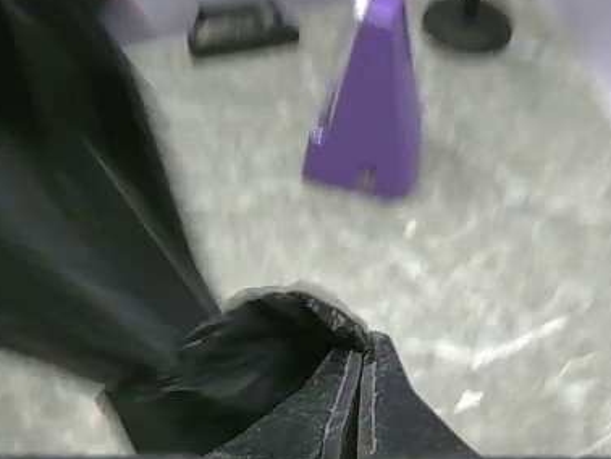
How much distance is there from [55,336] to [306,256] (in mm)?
505

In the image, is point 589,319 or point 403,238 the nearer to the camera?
point 589,319

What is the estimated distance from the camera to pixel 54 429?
540 millimetres

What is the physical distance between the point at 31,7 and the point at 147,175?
0.036m

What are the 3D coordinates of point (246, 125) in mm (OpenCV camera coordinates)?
(-61, -111, 702)

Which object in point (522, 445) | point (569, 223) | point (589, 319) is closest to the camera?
point (522, 445)

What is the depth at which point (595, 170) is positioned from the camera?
0.649 m

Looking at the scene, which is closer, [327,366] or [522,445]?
[327,366]

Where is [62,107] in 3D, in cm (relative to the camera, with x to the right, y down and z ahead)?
(-4.3, -2.2, 12.3)

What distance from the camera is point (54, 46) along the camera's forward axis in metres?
0.121

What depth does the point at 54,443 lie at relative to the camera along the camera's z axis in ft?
1.749

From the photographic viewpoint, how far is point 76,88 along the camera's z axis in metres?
0.124

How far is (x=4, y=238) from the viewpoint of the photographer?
0.337ft

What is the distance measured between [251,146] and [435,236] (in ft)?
0.713

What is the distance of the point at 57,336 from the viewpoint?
10.9 centimetres

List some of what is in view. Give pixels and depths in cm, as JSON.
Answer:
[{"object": "purple wedge", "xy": [375, 96], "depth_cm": 54.1}]

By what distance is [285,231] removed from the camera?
2.059 feet

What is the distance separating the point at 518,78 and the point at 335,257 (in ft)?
1.044
